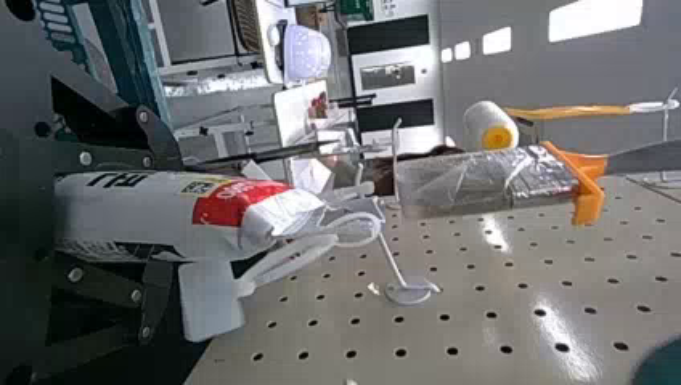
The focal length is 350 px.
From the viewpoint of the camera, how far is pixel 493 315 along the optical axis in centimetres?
22.2

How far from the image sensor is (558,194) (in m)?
0.181

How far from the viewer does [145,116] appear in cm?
12.9

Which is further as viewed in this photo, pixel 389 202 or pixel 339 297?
pixel 389 202

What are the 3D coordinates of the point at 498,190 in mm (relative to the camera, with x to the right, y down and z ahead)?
(82, 0, 187)

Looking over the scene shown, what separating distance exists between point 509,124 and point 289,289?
25.1cm

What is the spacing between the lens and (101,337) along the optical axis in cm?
10.0

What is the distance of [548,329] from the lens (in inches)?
7.92

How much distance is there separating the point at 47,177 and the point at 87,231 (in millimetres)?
16

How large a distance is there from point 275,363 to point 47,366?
0.461 feet

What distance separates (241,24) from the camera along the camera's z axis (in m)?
1.701

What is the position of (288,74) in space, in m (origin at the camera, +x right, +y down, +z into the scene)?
(-0.234, -0.473, 1.414)

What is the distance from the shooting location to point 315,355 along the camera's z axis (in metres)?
0.209

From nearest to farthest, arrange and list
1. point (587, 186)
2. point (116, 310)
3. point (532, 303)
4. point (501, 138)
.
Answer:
point (116, 310) → point (587, 186) → point (532, 303) → point (501, 138)

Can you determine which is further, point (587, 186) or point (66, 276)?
point (587, 186)

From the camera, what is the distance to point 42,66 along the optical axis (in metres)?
0.088

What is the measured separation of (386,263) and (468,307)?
0.267ft

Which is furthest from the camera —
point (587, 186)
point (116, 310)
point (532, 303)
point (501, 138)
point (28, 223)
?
point (501, 138)

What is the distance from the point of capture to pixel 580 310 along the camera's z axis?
0.695ft

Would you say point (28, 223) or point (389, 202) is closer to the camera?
point (28, 223)

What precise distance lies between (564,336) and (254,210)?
200 mm

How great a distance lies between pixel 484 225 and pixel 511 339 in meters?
0.153

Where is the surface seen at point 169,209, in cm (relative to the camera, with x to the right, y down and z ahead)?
(-4.3, 0.5, 8.5)
